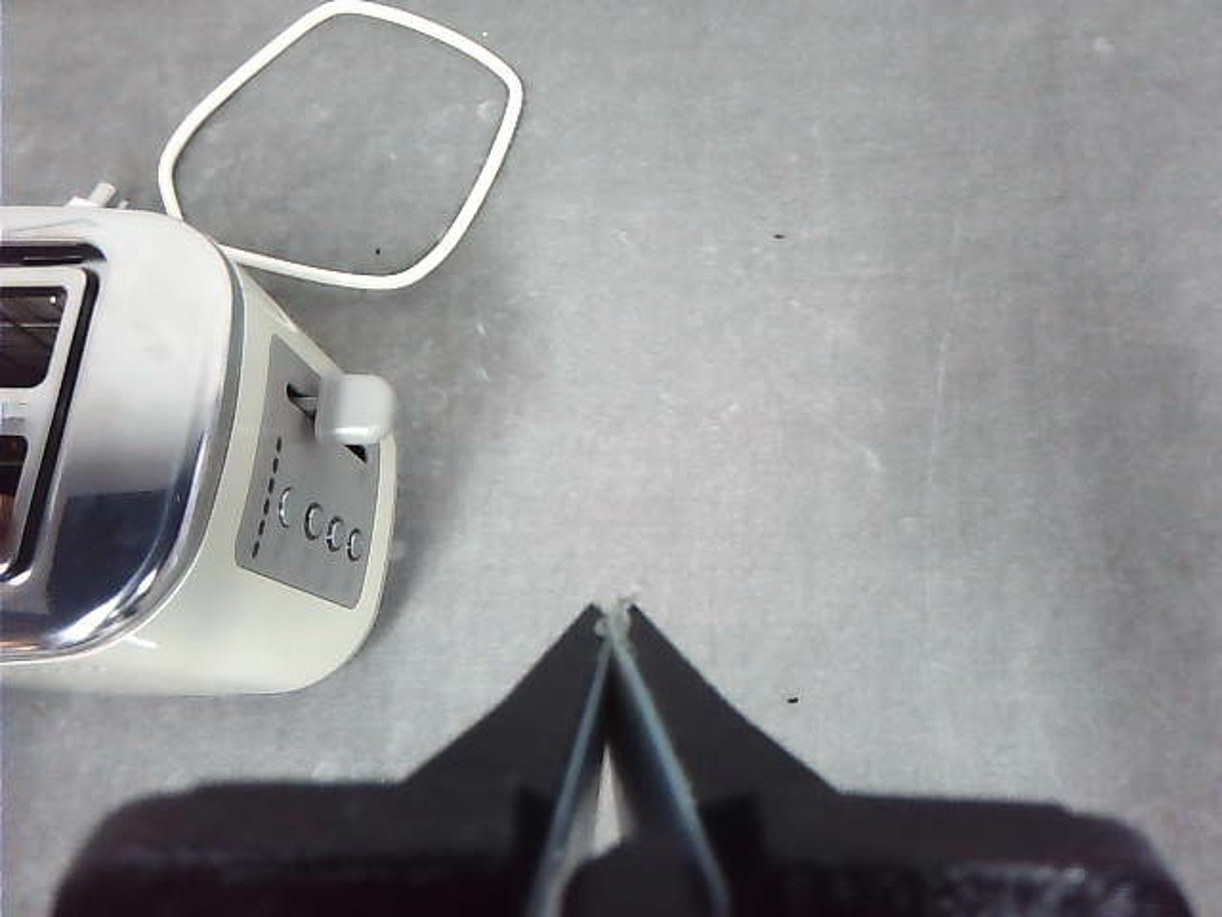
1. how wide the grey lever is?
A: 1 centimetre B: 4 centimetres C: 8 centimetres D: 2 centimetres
B
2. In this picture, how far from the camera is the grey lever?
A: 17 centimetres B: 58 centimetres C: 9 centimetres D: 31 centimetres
D
